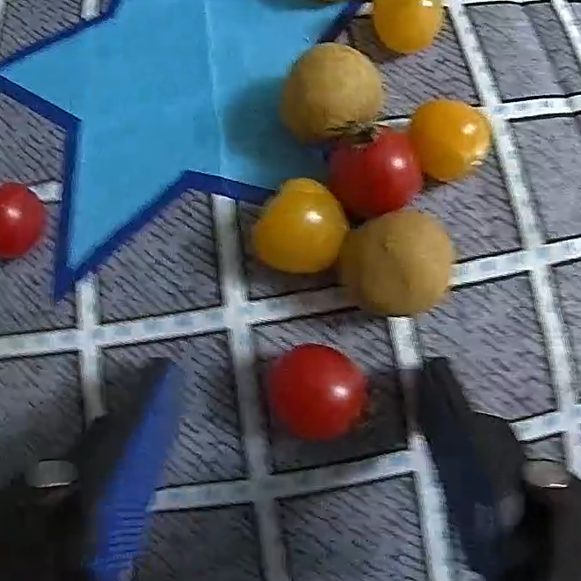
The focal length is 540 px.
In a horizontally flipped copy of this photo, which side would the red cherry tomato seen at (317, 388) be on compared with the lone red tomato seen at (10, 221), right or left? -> Left.
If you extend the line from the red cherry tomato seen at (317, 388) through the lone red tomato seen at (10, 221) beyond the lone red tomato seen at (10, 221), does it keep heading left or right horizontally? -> Left.
